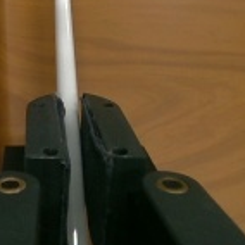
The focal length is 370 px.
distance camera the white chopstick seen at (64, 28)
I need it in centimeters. 12.8 cm.
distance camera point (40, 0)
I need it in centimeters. 13.9 cm.
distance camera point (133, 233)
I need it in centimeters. 8.1 cm.
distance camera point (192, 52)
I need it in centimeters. 15.0 cm.
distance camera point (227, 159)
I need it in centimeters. 13.1 cm.
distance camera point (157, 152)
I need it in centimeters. 12.3 cm.
